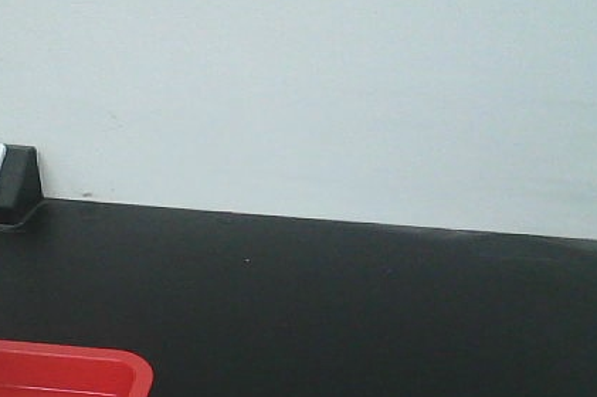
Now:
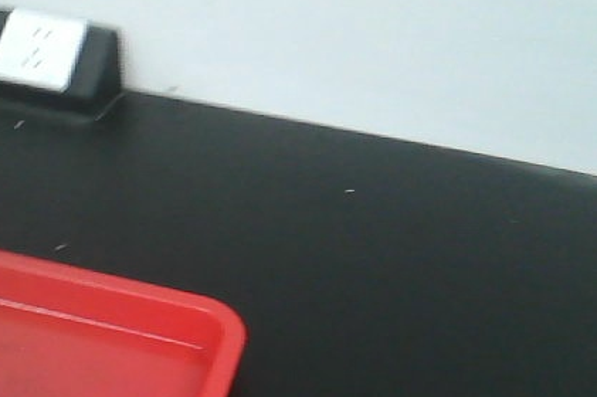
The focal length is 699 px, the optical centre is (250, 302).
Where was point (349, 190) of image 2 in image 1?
[246, 260]
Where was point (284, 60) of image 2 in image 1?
[180, 160]
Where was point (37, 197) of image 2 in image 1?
out of view
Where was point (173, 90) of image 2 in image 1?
[89, 194]
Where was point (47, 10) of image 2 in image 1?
out of view
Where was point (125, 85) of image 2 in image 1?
[44, 194]
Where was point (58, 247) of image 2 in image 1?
out of view
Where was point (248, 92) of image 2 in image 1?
[154, 190]
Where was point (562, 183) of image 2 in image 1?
[429, 238]
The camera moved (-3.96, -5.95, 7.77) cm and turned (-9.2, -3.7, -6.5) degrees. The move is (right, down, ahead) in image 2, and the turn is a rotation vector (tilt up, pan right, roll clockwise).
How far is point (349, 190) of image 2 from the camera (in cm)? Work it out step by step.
Same point in image 1: (246, 260)
Lens distortion: small
Without the rotation = (246, 260) rotated by (9.2, 3.7, 6.5) degrees = (303, 148)
Parallax in x = 303 - 349 = -46 px
Pixels from centre = 303 - 250 = 53 px
Depth = (focal length * move right - pixels from centre * move ahead) / parallax = (699 * (-3.96) - 53 * 7.77) / (-46) = (-2768.04 - 411.81) / (-46) = -3179.85 / (-46) = 69.1 cm
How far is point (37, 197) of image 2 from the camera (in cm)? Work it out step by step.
Same point in image 1: out of view, so can't triangulate
Depth by eye ~ 63.6 cm
